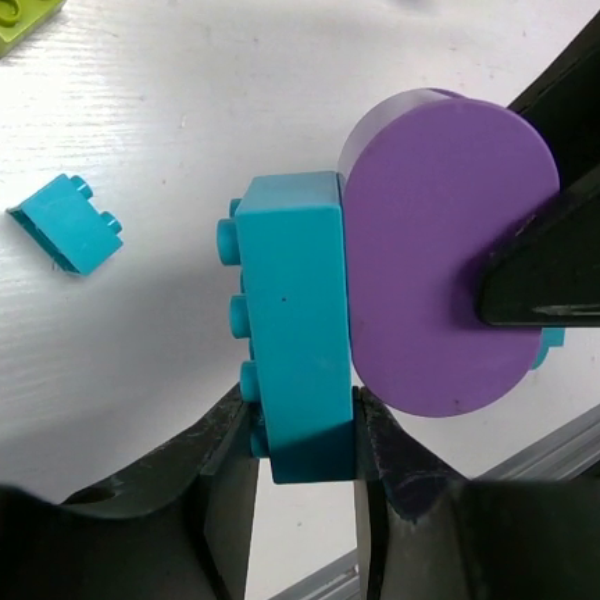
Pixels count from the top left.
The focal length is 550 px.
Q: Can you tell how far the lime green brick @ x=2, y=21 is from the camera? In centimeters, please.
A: 17.9 cm.
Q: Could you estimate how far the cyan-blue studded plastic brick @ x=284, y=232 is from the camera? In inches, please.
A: 4.0 in.
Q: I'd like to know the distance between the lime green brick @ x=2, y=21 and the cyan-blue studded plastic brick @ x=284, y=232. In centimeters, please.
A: 15.3 cm.
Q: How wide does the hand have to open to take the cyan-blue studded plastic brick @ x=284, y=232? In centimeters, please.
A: 2.5 cm.
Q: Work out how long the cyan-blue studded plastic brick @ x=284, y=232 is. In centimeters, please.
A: 7.0 cm.
